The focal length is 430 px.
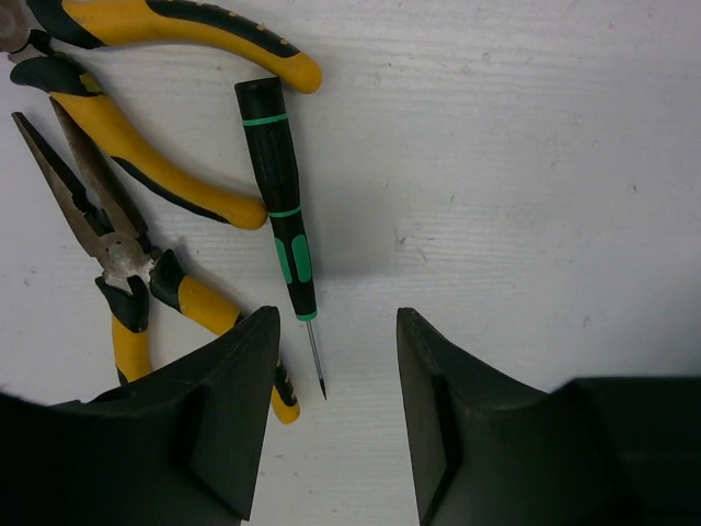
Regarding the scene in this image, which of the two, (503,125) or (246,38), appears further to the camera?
(503,125)

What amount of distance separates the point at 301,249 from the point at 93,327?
104 mm

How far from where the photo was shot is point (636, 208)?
0.596 feet

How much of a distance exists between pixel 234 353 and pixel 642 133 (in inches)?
6.93

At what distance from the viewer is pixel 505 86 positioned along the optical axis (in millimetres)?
160

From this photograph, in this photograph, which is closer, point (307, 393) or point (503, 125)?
point (503, 125)

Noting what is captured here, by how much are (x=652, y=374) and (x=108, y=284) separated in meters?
0.260

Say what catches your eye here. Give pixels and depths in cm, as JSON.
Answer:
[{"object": "black-green screwdriver", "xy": [279, 197], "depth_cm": 16.0}]

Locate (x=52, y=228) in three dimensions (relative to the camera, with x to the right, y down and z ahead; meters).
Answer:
(-0.123, -0.016, 0.172)

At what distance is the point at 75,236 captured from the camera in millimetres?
174

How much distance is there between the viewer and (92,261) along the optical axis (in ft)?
0.586

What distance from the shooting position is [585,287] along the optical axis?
195mm

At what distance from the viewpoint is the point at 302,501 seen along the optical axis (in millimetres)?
239

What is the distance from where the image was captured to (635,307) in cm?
20.1

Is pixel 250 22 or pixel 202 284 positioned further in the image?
pixel 202 284

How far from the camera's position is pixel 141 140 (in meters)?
0.155

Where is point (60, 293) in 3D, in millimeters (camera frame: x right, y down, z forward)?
(-127, 11, 183)

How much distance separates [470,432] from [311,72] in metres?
0.128
